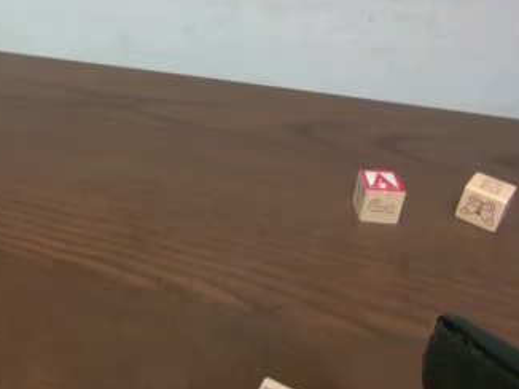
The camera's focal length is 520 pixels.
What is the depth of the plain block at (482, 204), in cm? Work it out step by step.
Actual span ≈ 3.9 cm
Endpoints: (474, 223), (495, 177)
Apparent span = sqrt((495 - 474)^2 + (223 - 177)^2) = 51 px
Depth = focal length * actual span / apparent span = 520 * 3.9 / 51 = 39.8 cm
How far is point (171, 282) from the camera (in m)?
0.345
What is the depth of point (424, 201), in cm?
42.8
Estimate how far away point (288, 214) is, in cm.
41.0
